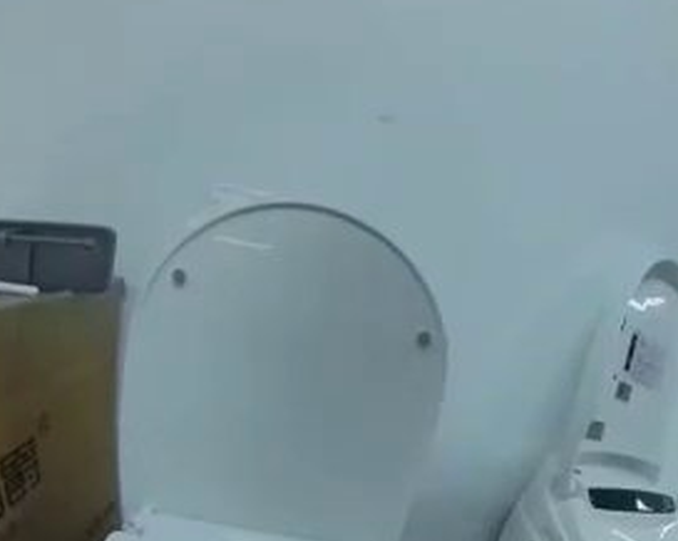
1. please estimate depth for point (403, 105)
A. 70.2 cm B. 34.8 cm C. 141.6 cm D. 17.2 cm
A
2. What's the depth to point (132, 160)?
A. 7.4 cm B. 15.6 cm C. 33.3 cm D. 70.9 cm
D
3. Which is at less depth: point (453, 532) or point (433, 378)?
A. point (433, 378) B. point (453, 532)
A
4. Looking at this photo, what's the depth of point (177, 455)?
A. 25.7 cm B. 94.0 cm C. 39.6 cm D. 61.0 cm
C
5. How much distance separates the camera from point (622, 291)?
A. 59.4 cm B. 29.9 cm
A
